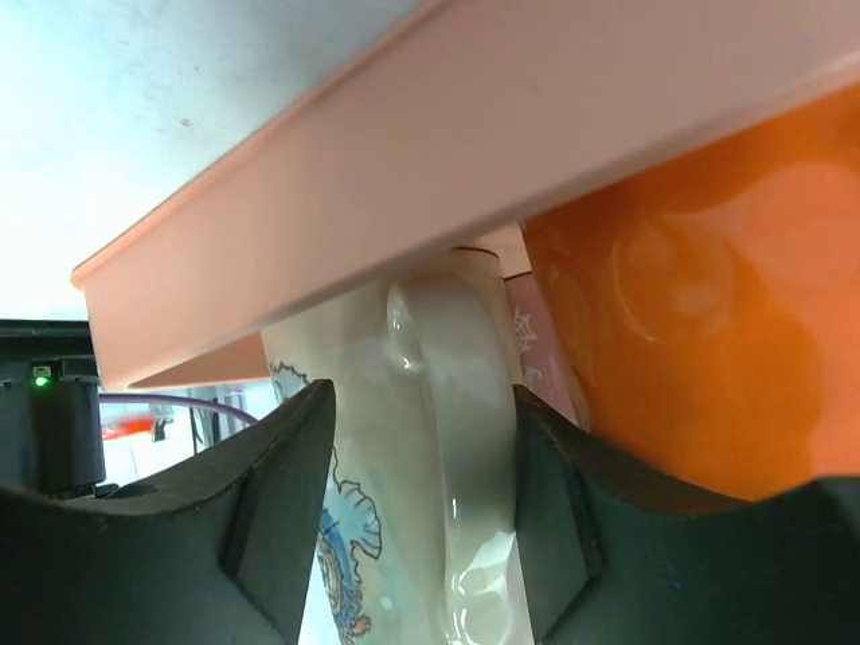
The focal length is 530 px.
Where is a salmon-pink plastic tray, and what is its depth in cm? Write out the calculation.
Pixel: (493, 110)
Edge pixels: (399, 29), (498, 226)
Size in the image = sqrt((498 - 399)**2 + (226 - 29)**2) = 220 px
Real size ~ 3.5 cm
Distance from the camera = focal length * real size / size in the image = 530 * 3.5 / 220 = 8.4 cm
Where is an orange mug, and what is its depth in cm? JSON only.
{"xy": [700, 278], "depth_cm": 8.9}
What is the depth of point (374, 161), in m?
0.089
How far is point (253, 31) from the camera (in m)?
0.082
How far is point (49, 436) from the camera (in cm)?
22.2
